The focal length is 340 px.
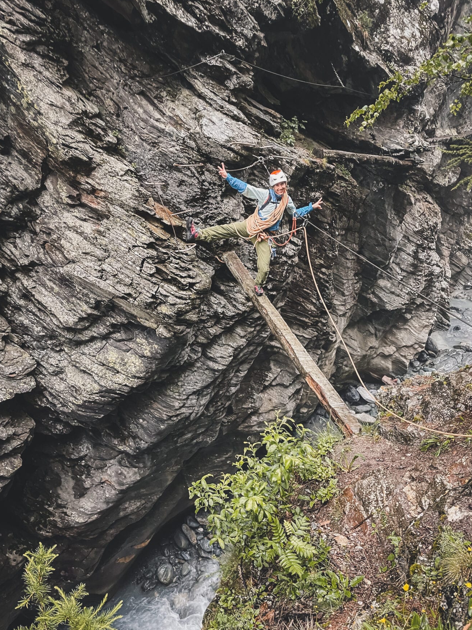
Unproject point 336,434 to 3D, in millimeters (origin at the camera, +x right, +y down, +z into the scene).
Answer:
(2169, 2581, 7418)

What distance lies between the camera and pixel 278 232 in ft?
31.2

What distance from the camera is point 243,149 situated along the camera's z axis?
8585mm

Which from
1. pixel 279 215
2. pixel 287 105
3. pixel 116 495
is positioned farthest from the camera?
pixel 287 105

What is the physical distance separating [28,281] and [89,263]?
1.52m

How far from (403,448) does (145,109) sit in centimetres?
886

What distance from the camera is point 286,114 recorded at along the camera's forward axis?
10.9m

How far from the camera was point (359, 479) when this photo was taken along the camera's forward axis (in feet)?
16.6

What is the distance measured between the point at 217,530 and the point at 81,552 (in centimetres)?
710

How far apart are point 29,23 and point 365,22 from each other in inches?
371

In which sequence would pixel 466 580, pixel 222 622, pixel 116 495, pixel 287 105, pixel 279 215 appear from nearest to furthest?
pixel 466 580 → pixel 222 622 → pixel 279 215 → pixel 116 495 → pixel 287 105

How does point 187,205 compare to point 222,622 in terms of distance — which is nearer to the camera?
point 222,622

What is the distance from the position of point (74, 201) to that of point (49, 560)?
639 centimetres

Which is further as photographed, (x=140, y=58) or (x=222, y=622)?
(x=140, y=58)

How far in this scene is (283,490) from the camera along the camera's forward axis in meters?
4.86

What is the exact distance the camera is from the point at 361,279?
1460 centimetres

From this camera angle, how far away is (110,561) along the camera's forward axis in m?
10.1

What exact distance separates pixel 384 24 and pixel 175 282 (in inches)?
437

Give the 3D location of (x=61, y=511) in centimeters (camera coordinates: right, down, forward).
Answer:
(-436, 492, 859)

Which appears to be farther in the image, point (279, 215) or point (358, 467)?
point (279, 215)

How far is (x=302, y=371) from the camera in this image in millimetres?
6412

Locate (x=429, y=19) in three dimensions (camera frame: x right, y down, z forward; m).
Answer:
(6.92, -10.58, 12.27)

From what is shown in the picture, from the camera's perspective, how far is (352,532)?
4.51 metres
